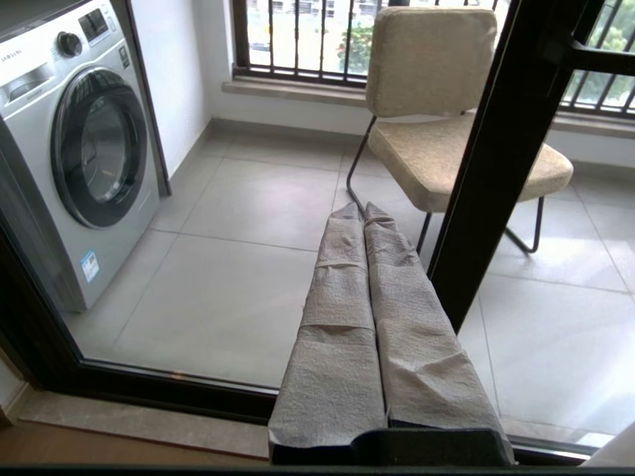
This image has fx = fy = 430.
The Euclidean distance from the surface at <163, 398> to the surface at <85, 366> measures 23.8 cm.
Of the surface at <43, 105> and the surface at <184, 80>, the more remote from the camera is the surface at <184, 80>.
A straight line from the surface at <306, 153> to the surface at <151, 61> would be 82.1 cm long.
